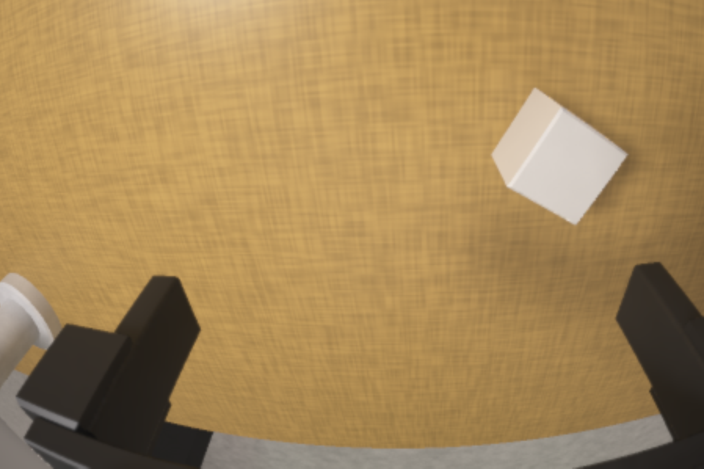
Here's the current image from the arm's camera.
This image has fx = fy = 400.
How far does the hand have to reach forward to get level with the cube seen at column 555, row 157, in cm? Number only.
9

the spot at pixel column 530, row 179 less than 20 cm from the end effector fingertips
Yes.

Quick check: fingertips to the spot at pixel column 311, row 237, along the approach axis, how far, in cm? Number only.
13

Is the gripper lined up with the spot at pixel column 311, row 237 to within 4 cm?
No.

